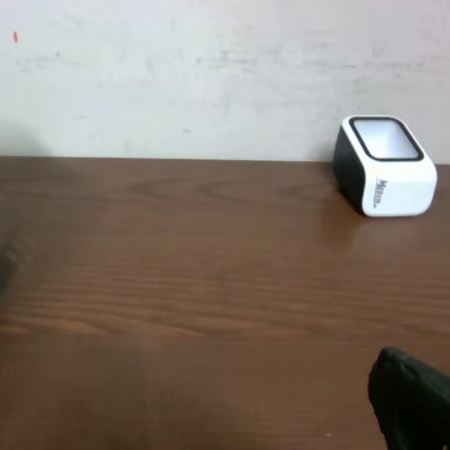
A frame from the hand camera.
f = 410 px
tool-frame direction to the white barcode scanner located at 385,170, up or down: Down
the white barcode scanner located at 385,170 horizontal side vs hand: Right
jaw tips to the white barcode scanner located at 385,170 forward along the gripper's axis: 14.2 in
